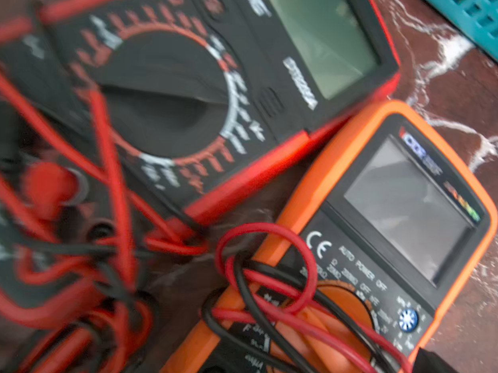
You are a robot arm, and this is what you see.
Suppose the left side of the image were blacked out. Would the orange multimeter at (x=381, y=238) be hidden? No
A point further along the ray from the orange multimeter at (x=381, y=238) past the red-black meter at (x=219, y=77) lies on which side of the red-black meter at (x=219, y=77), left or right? Left
